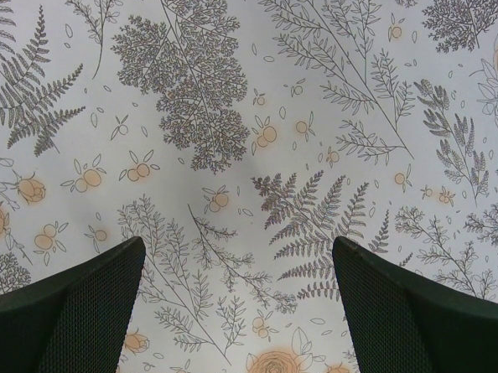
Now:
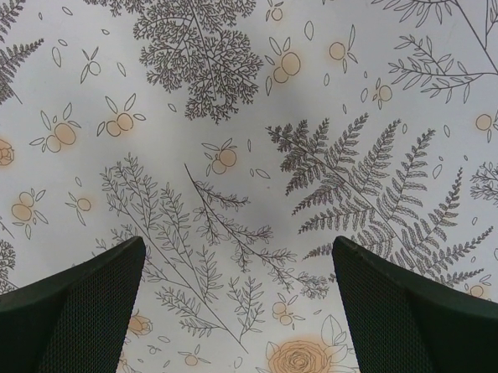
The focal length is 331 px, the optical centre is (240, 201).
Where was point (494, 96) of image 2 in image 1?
[404, 162]
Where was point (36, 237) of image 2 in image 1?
[53, 264]
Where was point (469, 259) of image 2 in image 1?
hidden
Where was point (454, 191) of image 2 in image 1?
[384, 227]
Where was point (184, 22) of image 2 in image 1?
[194, 101]
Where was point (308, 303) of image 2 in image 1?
[281, 318]
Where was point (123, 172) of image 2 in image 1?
[137, 209]
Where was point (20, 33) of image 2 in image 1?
[67, 101]
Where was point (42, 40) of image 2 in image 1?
[84, 107]
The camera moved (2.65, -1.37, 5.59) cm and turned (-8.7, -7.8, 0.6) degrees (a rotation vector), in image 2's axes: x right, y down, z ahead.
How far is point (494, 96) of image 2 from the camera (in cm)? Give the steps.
Match in image 1: (404, 162)
Lens distortion: small
Corrected for the turn = (404, 162) rotated by (8.7, 7.8, -0.6) degrees = (471, 102)
Disparity in x = 471 - 494 = -23 px
Pixels from centre = 471 - 240 = 231 px
Depth = (focal length · move right - pixels from centre · move ahead) / disparity = (331 · 2.65 - 231 · 5.59) / (-23) = (877.15 - 1291.29) / (-23) = -414.14 / (-23) = 18.0 cm
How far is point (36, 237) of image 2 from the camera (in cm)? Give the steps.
Match in image 1: (53, 264)
Lens distortion: small
Corrected for the turn = (53, 264) rotated by (8.7, 7.8, -0.6) degrees = (111, 212)
Disparity in x = 111 - 36 = 75 px
Pixels from centre = 111 - 240 = -129 px
Depth = (focal length · move right - pixels from centre · move ahead) / disparity = (331 · 2.65 - (-129) · 5.59) / 75 = (877.15 - (-721.11)) / 75 = 1598.26 / 75 = 21.3 cm
